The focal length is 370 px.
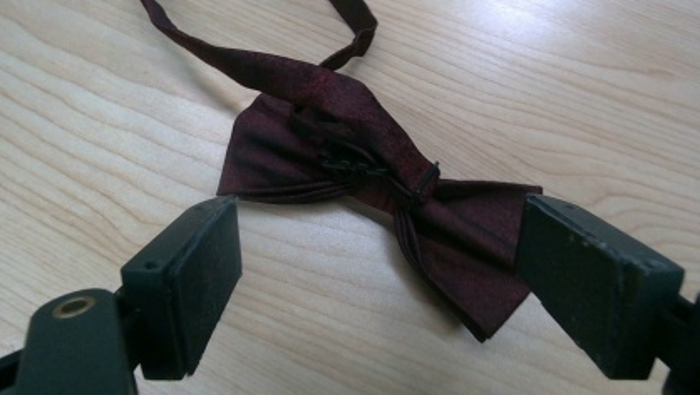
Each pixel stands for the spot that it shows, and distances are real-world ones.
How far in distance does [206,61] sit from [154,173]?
0.165 feet

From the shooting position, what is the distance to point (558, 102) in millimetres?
157

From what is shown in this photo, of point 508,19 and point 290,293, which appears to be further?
point 508,19

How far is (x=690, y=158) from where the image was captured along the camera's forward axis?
0.496 ft

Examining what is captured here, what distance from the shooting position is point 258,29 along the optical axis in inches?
6.40

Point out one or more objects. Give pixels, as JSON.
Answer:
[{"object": "bow tie", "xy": [364, 189]}]

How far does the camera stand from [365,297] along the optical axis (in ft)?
0.435

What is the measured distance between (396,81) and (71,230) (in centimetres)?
14.1

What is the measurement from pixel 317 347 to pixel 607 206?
126 millimetres

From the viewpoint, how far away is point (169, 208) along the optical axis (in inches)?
5.46

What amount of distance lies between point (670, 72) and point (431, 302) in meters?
0.151

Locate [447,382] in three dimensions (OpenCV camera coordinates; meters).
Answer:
(0.034, 0.064, 0.126)

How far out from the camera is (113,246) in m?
0.134

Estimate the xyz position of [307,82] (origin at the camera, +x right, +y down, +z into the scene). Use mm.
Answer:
(-13, -36, 114)

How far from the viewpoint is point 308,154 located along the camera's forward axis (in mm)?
126

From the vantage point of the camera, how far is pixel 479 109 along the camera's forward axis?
155mm

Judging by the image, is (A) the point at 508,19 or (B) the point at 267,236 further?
(A) the point at 508,19
